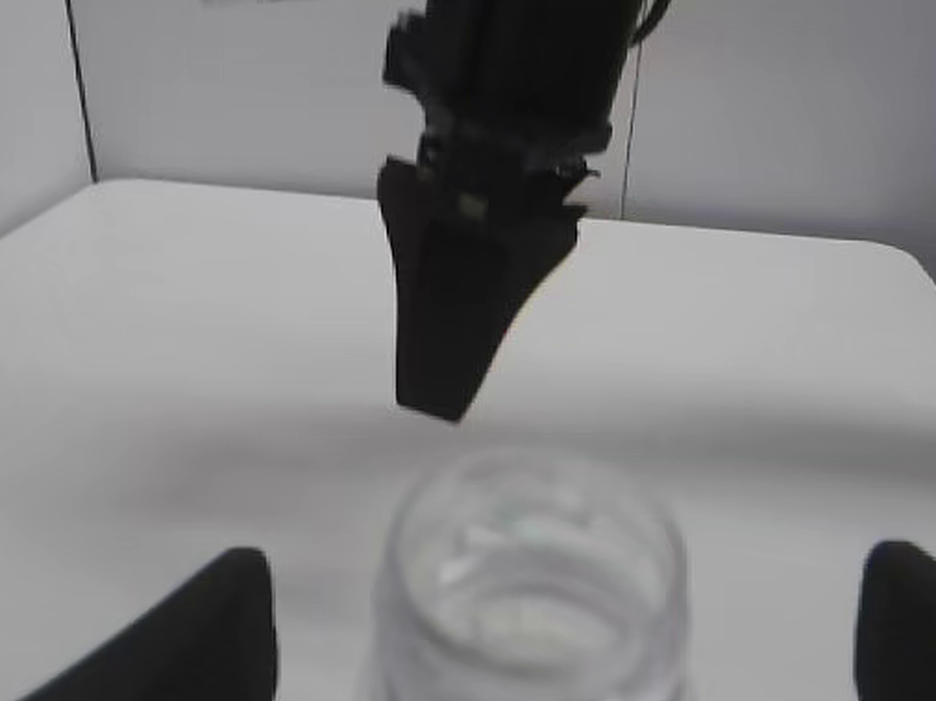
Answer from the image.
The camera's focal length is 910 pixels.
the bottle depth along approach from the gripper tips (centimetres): 13.1
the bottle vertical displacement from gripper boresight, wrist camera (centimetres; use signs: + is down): +12.4
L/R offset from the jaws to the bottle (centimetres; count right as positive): -0.9
